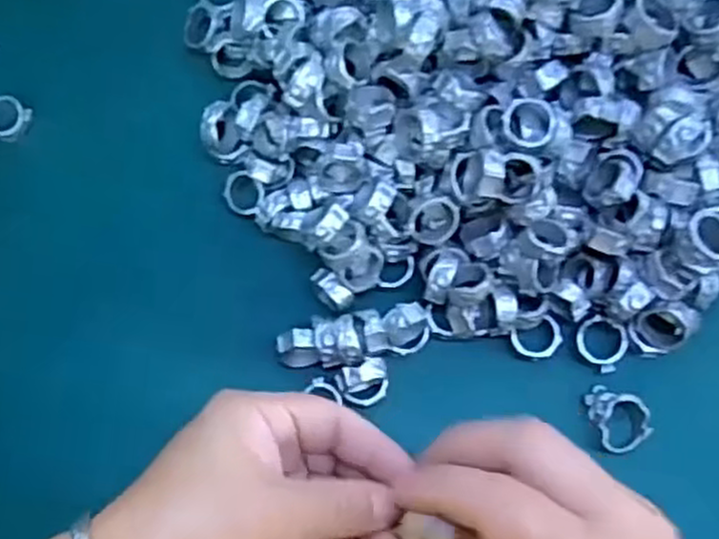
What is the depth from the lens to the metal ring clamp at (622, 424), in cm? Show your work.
Edge pixels: (606, 386), (606, 454)
Actual size across the view ≈ 2.9 cm
Size in pixels = 454 − 386 = 68 px
Focal length ≈ 750 px
Depth = focal length × actual size ÷ size in pixels = 750 × 2.9 ÷ 68 = 32.0 cm
